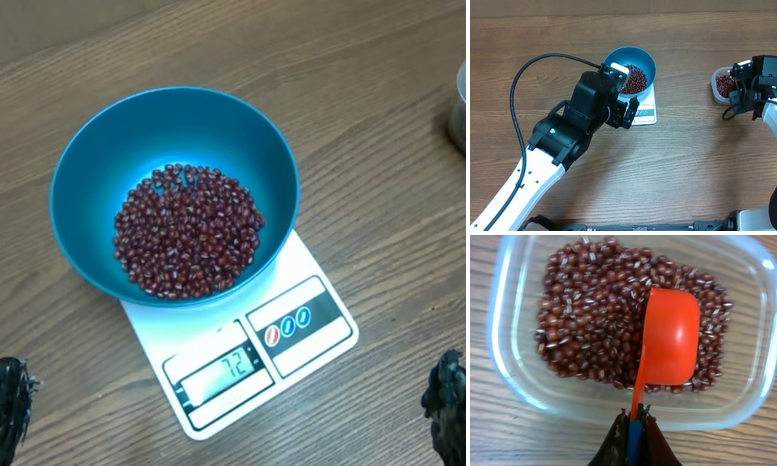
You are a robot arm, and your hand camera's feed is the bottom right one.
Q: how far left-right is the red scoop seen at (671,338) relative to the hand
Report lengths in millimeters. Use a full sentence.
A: I need to move sideways to line up with the red scoop seen at (671,338), and the move is 16 mm right.
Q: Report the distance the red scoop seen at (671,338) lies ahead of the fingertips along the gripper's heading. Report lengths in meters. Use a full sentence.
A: The axial distance from the jaws to the red scoop seen at (671,338) is 0.030 m.
